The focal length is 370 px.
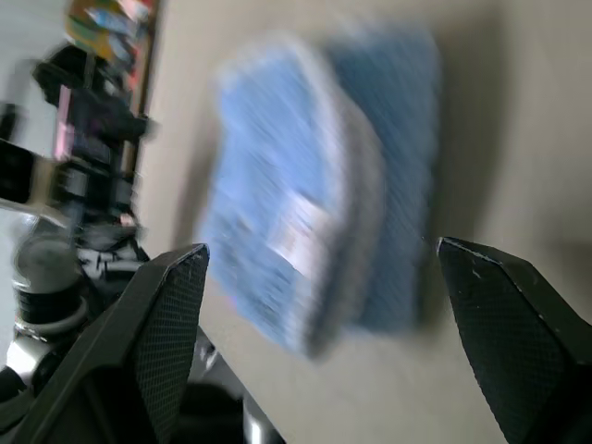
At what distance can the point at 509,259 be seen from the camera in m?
0.075

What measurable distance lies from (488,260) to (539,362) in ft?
0.070

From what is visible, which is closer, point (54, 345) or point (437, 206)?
point (437, 206)

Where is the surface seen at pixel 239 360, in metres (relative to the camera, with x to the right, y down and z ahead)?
(-0.036, 0.093, 0.244)

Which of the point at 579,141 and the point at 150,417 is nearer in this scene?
the point at 150,417

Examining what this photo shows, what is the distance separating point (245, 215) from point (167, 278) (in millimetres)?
119

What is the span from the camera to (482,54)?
0.380 ft

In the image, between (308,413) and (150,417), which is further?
(308,413)

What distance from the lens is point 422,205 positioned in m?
0.128

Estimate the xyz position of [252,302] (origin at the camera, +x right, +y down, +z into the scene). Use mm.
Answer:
(-19, 38, 173)

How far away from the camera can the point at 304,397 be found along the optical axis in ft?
0.586

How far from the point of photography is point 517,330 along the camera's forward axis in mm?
68

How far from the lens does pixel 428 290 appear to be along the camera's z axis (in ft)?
0.403

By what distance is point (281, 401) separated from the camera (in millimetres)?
197

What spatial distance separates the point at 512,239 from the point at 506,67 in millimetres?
52

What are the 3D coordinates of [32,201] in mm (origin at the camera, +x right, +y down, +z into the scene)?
(-188, -15, 262)

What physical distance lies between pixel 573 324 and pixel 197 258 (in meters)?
0.080

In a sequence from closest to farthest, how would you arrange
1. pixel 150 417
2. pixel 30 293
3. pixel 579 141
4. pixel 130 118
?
pixel 150 417 → pixel 579 141 → pixel 130 118 → pixel 30 293

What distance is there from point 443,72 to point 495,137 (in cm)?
3.1

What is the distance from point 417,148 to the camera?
12.7 centimetres

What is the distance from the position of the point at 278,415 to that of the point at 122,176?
21.6cm

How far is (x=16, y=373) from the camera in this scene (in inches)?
15.00

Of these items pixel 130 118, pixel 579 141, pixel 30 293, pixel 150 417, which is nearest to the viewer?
pixel 150 417
